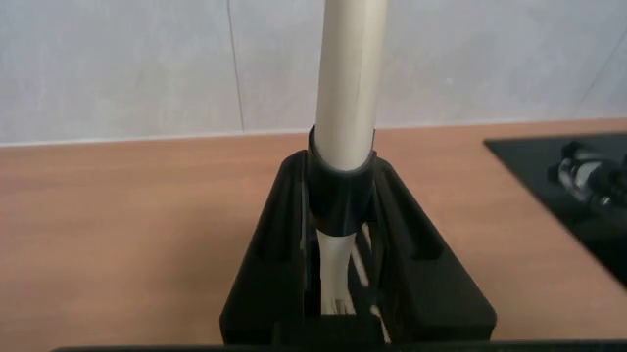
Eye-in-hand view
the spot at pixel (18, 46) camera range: 20.7 inches.
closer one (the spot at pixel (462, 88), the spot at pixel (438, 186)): The spot at pixel (438, 186).
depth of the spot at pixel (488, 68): 27.8 inches.
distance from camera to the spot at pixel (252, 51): 23.4 inches.
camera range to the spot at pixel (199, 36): 22.1 inches.
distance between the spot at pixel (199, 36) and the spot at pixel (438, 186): 20.2 inches.
